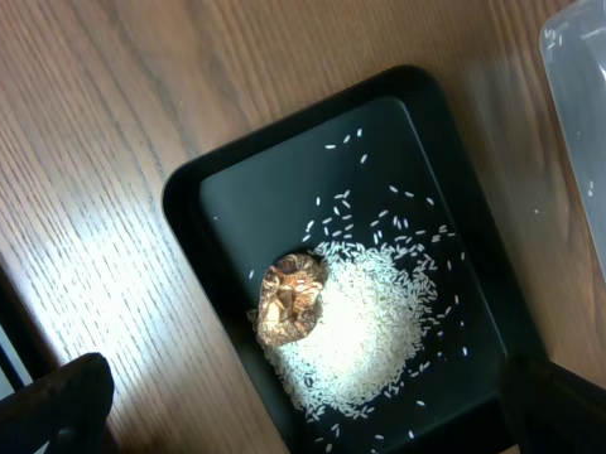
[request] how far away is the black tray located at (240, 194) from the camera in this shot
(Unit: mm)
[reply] Around 285 mm.
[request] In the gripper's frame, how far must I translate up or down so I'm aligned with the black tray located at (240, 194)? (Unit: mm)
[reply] It's 33 mm down in the gripper's frame.
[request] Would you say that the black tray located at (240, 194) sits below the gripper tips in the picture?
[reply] No.
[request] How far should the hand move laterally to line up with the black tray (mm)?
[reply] Should be 45 mm left.
